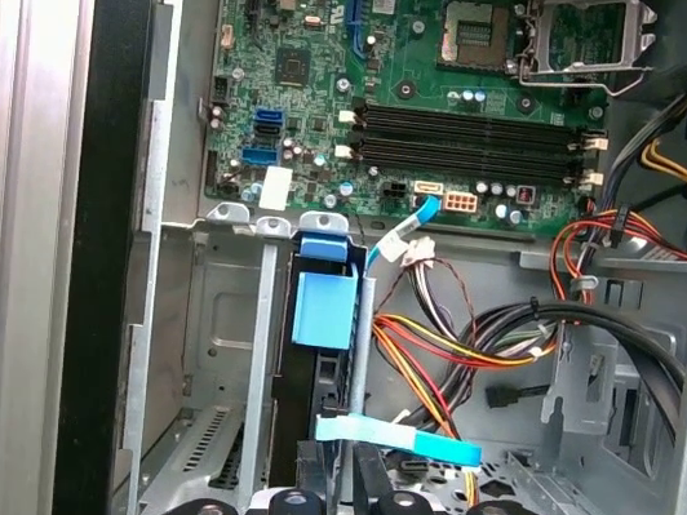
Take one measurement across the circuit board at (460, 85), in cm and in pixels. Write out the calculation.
Real size ~ 24.7 cm
Opposite edges: (216, 60), (606, 101)
Size in pixels = sqrt((606 - 216)**2 + (101 - 60)**2) = 392 px
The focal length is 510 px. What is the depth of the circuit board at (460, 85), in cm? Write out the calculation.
Distance = focal length * real size / size in pixels = 510 * 24.7 / 392 = 32.1 cm
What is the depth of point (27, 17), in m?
0.340
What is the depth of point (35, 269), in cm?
34.8
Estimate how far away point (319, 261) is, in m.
0.187
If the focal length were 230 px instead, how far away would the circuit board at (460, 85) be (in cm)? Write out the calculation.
Distance = focal length * real size / size in pixels = 230 * 24.7 / 392 = 14.5 cm
